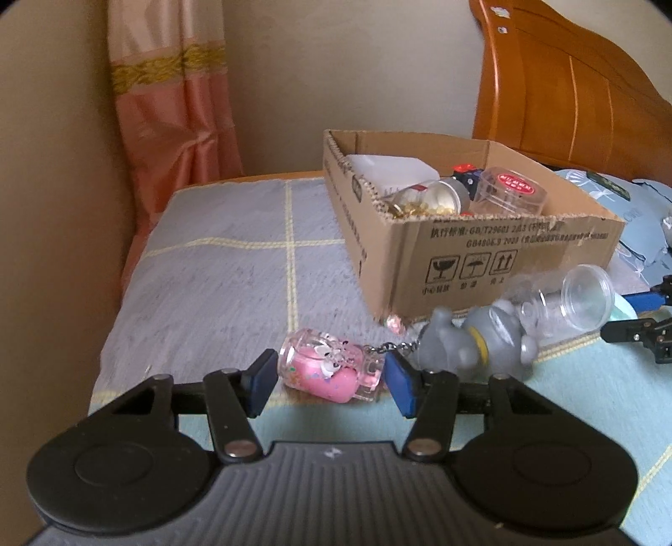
Once the photo is flipped top to bottom, which side of the frame holds the wooden headboard at 561,95, right or left? right
To slide the wooden headboard at 561,95 to the nearest side edge of the photo, which way should it move, right or left? right
